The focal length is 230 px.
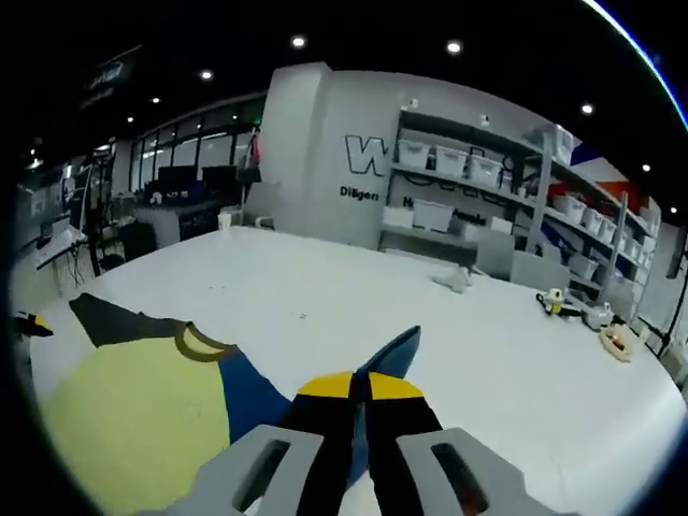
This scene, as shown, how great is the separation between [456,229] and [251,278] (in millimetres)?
2249

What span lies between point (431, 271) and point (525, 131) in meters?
2.670

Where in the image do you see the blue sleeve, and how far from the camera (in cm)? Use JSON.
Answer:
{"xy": [392, 353], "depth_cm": 14.1}

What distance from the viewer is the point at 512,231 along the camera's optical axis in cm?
190.0

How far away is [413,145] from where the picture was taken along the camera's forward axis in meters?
1.753

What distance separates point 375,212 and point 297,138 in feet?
4.150

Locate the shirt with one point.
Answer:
(129, 419)

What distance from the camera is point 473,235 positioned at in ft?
6.324

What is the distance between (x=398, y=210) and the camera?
1.961 m

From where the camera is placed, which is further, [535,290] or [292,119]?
[292,119]

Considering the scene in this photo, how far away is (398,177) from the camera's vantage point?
238.0cm

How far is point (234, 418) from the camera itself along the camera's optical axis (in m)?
0.209

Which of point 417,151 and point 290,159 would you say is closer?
point 417,151

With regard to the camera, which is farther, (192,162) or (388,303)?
(192,162)

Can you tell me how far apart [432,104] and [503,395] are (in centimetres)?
280.5

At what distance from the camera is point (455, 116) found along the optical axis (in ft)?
5.035

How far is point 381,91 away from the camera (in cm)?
206.8

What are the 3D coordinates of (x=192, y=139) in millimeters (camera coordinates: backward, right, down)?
(-3163, -3331, -2655)

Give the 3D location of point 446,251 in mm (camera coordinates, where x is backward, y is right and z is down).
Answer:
(-2408, 1005, -207)
